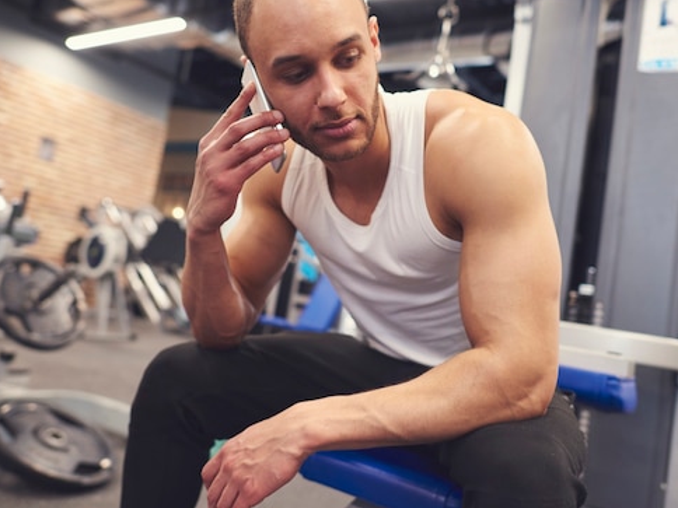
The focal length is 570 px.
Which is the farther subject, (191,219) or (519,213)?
(191,219)

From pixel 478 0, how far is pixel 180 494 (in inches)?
241

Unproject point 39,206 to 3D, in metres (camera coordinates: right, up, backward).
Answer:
(-3.41, 0.55, -6.72)

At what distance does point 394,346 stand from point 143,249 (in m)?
4.57

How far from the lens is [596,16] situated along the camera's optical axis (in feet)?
6.34

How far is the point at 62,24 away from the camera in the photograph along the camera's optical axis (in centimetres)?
665

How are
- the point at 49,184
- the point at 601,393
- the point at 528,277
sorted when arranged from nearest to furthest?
the point at 528,277 → the point at 601,393 → the point at 49,184

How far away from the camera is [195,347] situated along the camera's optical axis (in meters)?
1.05

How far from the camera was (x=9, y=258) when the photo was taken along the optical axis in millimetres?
2488

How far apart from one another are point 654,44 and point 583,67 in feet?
0.80

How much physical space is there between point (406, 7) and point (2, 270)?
5275mm

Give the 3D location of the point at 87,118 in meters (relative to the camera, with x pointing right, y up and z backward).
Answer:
(-3.04, 1.65, -7.09)

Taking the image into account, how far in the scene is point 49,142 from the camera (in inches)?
268

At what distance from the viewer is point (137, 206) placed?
7.72m

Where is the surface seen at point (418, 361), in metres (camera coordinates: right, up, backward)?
(0.15, -0.20, -1.06)

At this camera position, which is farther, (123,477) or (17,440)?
(17,440)

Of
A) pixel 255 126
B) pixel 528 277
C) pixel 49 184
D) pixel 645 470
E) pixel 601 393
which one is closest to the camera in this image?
pixel 528 277

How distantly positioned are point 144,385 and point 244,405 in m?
0.17

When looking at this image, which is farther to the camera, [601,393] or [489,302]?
[601,393]

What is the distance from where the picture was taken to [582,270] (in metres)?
2.11

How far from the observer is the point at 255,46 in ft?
3.27

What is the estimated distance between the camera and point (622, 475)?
182 centimetres

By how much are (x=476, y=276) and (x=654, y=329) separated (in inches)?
51.2
